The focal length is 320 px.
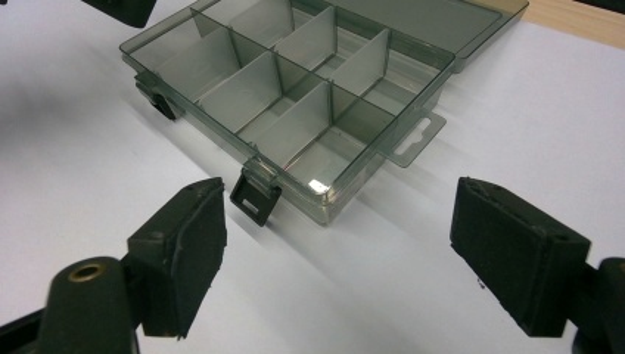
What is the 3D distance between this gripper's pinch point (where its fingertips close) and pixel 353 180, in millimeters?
53

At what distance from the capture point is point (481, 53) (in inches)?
9.97

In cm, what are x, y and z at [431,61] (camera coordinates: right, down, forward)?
(7.8, -7.5, 20.9)

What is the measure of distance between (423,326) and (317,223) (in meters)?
0.075

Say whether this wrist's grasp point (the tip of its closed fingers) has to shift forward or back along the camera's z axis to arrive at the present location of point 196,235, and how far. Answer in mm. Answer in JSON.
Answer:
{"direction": "back", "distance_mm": 38}

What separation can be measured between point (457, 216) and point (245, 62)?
208 millimetres

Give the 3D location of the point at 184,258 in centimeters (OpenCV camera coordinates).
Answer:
(-2.7, 1.8, 6.8)

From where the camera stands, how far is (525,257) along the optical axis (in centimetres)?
6.9

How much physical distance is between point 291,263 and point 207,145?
106mm

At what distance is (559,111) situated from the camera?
8.56 inches

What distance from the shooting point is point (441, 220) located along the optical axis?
18.2 cm

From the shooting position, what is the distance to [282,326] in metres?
0.159

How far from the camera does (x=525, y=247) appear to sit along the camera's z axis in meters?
0.068

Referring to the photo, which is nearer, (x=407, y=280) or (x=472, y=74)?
(x=407, y=280)

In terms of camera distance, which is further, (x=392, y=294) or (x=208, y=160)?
(x=208, y=160)

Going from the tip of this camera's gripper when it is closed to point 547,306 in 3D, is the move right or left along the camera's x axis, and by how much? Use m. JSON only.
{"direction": "right", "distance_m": 0.040}

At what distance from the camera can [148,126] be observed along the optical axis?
241 mm

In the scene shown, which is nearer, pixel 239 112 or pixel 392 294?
pixel 392 294

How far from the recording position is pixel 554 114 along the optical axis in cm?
21.6

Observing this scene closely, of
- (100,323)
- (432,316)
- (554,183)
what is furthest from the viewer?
(554,183)

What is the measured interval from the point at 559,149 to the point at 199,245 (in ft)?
0.735

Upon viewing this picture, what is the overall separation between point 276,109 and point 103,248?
14.3 cm

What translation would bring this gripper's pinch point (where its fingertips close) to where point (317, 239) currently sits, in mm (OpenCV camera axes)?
(-6, 29, 70)

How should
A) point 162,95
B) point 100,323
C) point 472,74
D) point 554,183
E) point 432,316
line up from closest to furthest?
point 100,323 → point 432,316 → point 554,183 → point 162,95 → point 472,74

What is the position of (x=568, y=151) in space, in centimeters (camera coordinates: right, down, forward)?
(16.1, -1.6, 20.0)

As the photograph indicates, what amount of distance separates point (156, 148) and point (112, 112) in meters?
0.060

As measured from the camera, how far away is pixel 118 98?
26.1cm
